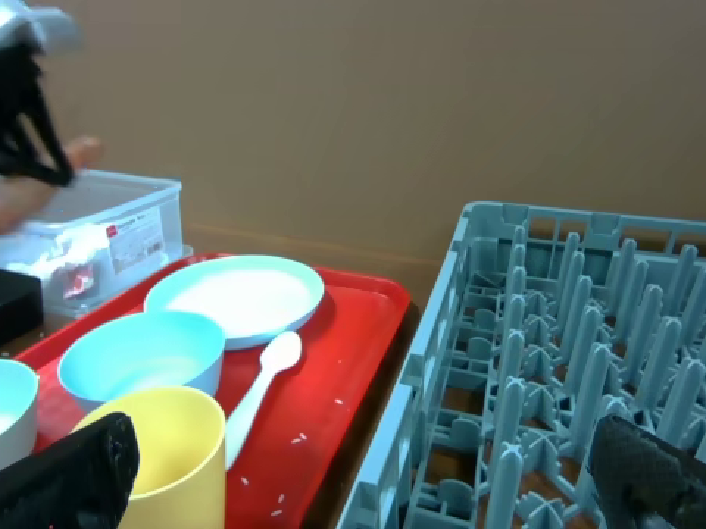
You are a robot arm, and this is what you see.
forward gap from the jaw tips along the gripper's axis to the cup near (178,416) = 13.0 centimetres
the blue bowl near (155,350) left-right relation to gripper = Left
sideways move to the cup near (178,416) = 10.3 centimetres to the left
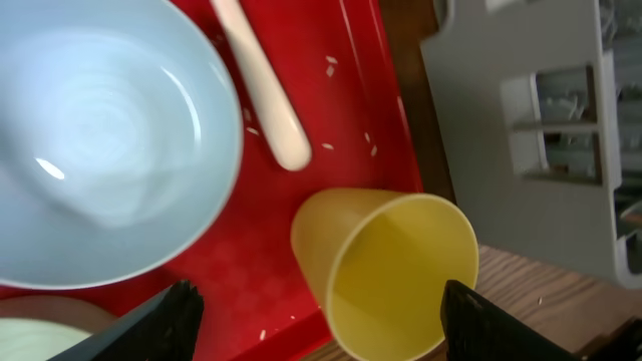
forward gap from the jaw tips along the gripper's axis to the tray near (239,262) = 8.2 centimetres
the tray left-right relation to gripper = Left
